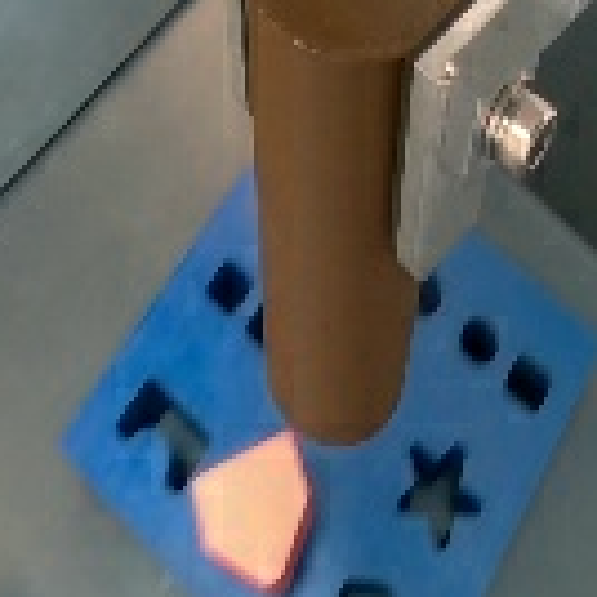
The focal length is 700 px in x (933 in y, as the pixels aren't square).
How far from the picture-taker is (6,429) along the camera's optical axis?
0.47 m

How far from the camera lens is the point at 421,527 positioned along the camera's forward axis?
378 mm

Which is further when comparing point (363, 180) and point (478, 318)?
point (478, 318)

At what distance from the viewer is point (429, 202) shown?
128mm

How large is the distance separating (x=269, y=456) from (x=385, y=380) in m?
0.17

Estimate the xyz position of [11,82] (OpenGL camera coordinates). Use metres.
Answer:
(-0.211, 0.119, -0.512)

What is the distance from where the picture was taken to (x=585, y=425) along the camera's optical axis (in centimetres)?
43.8

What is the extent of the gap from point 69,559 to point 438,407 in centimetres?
23.8

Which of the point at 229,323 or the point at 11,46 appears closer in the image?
the point at 229,323

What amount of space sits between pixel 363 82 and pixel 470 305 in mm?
311

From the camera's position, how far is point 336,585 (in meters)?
0.37

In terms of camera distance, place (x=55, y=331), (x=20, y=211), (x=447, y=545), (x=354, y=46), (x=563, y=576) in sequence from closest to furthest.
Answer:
(x=354, y=46)
(x=447, y=545)
(x=563, y=576)
(x=55, y=331)
(x=20, y=211)

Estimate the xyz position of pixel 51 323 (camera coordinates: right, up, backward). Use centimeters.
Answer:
(-17.1, -1.3, -48.6)

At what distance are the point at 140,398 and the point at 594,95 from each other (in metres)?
0.31

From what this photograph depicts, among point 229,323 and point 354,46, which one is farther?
point 229,323

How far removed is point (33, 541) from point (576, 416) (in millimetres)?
349

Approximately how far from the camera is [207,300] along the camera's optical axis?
1.406 feet

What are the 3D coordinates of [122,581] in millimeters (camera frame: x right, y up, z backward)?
(-107, -130, -430)

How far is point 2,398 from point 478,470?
0.31m

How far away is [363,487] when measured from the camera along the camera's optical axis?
0.39m

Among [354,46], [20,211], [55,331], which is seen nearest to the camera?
[354,46]

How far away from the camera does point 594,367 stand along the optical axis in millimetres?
449

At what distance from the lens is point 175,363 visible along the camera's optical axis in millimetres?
418
